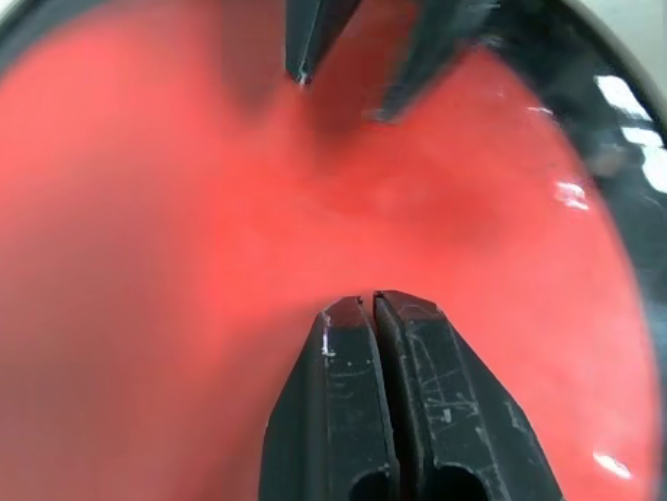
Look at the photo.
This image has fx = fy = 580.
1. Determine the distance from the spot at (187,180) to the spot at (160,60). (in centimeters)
2.9 cm.
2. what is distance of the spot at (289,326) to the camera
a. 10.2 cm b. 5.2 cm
a. 10.2 cm
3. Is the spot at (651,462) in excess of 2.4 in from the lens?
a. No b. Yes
b. Yes
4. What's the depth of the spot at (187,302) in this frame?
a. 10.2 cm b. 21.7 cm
a. 10.2 cm
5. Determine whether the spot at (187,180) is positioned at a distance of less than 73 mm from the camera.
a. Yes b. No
b. No
